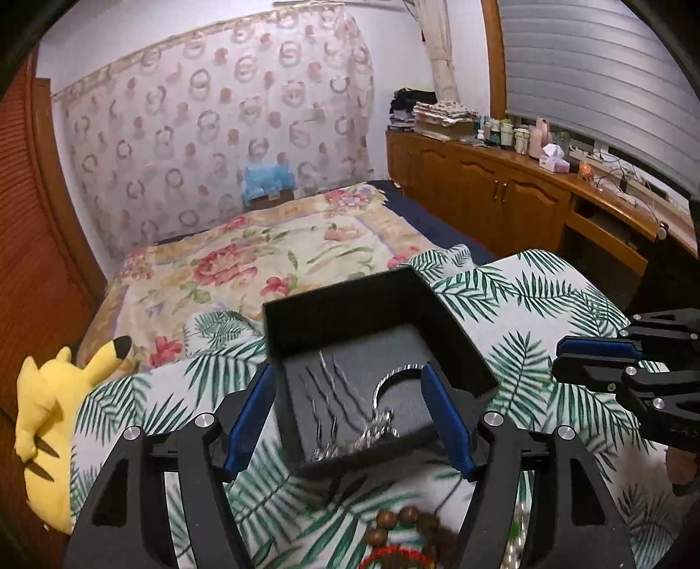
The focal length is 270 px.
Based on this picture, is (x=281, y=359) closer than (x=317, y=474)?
No

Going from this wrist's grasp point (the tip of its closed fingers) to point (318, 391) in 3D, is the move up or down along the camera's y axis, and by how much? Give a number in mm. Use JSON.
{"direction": "down", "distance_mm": 38}

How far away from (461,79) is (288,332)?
2.132 meters

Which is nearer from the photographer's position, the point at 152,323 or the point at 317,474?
the point at 317,474

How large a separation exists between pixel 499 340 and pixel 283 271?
717mm

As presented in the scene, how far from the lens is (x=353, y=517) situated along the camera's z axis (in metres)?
0.130

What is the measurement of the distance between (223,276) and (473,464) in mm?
931

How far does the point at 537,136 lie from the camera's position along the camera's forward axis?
951 mm

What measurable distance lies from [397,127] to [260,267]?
5.355 ft

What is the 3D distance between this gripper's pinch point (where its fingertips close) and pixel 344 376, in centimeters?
8.6

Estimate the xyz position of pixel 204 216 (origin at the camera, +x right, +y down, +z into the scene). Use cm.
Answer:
(-105.3, -58.7, 168.0)

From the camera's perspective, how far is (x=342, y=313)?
0.223 meters

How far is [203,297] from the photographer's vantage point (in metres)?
0.770

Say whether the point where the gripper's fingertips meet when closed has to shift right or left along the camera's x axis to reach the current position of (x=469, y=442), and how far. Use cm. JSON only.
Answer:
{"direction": "right", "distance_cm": 3.6}

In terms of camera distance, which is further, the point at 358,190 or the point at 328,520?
the point at 358,190

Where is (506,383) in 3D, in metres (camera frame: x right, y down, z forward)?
(0.131, 0.071, 0.190)

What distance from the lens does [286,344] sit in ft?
0.731

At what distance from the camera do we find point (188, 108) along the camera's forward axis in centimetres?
119.2

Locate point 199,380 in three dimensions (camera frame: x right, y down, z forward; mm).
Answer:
(-141, 77, 216)

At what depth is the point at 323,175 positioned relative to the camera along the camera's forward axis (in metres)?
1.852

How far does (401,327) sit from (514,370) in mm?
112

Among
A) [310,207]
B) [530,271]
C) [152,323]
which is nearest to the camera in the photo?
[530,271]

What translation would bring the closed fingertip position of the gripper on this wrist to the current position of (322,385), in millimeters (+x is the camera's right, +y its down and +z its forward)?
(-21, 34, 75)

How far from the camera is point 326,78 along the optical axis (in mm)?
1413

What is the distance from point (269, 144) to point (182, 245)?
1010 mm

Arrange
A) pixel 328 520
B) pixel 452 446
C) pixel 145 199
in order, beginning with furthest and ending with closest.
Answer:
1. pixel 145 199
2. pixel 328 520
3. pixel 452 446

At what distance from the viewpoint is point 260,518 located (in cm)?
12.8
